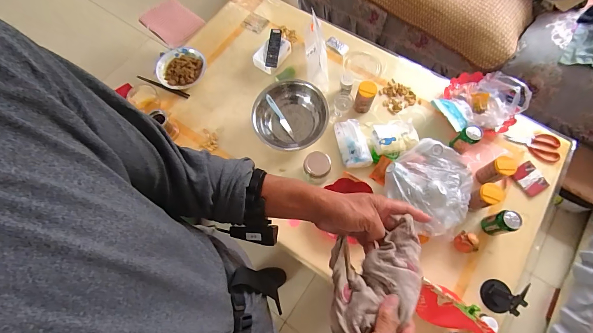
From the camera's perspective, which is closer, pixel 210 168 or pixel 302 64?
pixel 210 168

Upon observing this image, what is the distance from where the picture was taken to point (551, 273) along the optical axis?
1.36 meters

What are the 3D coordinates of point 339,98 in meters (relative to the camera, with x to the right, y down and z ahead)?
(0.160, -0.252, 1.122)

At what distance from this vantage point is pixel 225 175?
1.370 feet

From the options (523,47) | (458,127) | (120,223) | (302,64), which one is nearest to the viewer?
(120,223)

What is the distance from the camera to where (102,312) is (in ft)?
0.68

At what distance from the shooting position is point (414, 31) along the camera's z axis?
1.49 meters

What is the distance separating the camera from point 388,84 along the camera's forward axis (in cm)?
117.5

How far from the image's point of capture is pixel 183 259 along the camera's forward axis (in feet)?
1.04

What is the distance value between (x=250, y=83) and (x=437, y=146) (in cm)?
74.5

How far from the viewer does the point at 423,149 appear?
97.9 cm

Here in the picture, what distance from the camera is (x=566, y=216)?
1438mm

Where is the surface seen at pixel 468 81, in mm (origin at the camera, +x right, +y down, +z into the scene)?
(645, -320, 1136)

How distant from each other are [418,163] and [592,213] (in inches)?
41.94

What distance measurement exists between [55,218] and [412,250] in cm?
41.6

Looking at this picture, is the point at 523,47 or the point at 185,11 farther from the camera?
the point at 185,11

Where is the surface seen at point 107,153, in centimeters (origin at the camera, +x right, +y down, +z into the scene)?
(-17.0, -1.1, 27.1)

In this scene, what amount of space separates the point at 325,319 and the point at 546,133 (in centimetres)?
111.8

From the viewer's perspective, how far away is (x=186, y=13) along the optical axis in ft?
5.02

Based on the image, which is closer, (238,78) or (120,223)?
(120,223)

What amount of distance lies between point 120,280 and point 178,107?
41.35 inches

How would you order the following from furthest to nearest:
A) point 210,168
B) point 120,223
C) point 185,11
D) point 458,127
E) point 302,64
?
1. point 185,11
2. point 302,64
3. point 458,127
4. point 210,168
5. point 120,223

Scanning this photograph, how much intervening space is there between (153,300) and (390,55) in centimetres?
126.6
